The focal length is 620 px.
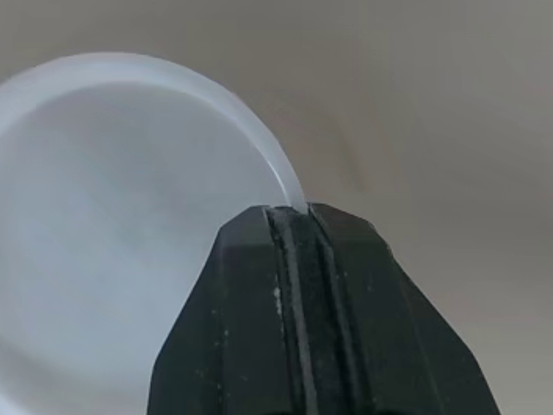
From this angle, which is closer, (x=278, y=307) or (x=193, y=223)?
(x=278, y=307)

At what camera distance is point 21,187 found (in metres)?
0.10

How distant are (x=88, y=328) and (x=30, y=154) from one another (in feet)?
0.10

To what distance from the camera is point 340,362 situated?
0.06 m

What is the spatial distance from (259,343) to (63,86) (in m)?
0.06

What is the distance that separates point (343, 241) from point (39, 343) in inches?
2.25

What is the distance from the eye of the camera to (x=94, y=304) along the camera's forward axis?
10.4 centimetres

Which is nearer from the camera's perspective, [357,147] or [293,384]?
[293,384]

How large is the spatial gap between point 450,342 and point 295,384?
17mm

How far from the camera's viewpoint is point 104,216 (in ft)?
0.34

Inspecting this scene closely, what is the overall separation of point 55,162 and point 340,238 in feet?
0.17

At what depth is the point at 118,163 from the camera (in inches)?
4.01

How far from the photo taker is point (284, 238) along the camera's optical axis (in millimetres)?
78

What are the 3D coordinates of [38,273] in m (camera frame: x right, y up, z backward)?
(-0.040, -0.011, -0.101)

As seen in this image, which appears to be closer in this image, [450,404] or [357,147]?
[450,404]

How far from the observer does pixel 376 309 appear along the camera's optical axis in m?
0.07

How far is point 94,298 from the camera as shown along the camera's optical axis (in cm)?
10.4

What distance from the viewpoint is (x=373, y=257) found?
0.237 feet

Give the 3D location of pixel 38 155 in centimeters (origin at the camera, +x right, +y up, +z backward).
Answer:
(-3.9, 0.8, -9.9)

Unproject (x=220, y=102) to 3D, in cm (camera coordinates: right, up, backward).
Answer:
(-0.9, 1.7, -10.0)
